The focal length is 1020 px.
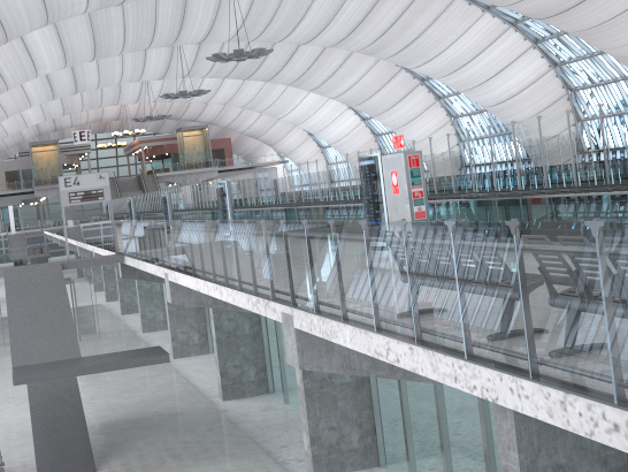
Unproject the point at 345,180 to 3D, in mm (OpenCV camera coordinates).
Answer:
(890, -1597, 29224)

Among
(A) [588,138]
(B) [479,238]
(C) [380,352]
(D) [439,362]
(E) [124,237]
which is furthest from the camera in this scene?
(E) [124,237]

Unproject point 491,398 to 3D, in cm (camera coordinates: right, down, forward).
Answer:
(127, 117, 753)

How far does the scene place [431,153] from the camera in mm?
23245

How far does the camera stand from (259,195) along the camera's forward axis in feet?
128

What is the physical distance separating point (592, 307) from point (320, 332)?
5670 mm

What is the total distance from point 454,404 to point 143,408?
15.6m

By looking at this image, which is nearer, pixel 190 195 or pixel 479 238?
pixel 479 238

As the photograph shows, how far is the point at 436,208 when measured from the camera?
64.5 ft

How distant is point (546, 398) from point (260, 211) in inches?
1043

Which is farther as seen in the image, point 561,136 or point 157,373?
point 157,373

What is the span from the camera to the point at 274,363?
32.2m

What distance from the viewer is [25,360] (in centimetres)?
2449

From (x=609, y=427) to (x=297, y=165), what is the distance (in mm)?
27904

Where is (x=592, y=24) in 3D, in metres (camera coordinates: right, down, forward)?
(14.58, -11.10, 54.37)

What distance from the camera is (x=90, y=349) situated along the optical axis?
155 feet

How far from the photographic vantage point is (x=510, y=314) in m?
7.05

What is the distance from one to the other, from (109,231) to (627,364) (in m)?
29.0

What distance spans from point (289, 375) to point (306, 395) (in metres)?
7.59

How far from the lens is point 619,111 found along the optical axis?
16.3m

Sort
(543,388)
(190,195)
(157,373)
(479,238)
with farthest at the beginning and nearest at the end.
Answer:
(190,195) > (157,373) > (479,238) > (543,388)

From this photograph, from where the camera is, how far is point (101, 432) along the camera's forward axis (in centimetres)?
2950

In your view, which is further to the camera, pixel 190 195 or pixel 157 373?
pixel 190 195
